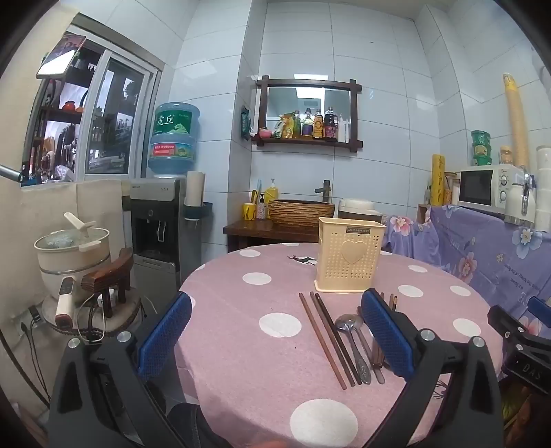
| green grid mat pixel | Can't see any green grid mat. |
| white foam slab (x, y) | Can't see any white foam slab. |
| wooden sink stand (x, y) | (272, 229) |
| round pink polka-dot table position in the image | (241, 345) |
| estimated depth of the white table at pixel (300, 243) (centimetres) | Not in frame. |
